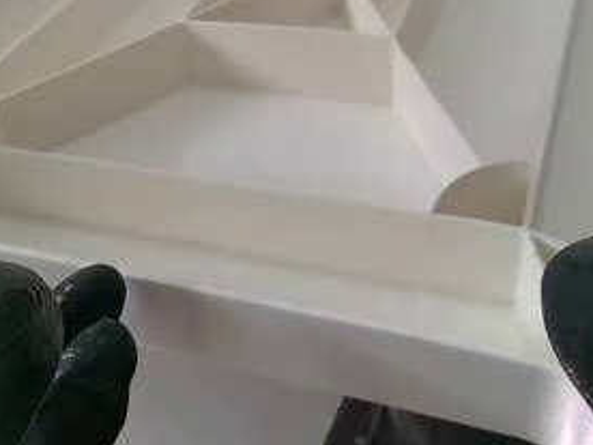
For the log: distance between point column 417, row 347 and point column 265, row 259 (cm)? Digits only. -> 4.8
distance from camera to point column 99, row 267 (cm)? Digits only. -> 19.2
Which is closer: point column 456, row 355, point column 265, row 259? -> point column 456, row 355
Which sits further from the lens, point column 417, row 347 or point column 74, row 168? -> point column 74, row 168
Need the closer of point column 432, row 353 and point column 95, row 108 to the camera. -> point column 432, row 353
Any idea how far point column 432, row 353 is from point column 99, row 267 (cm)? Digits only. -> 7.4
What's the straight distance from point column 74, row 168 over to point column 95, row 108 (cm)? Digits only. -> 4.3
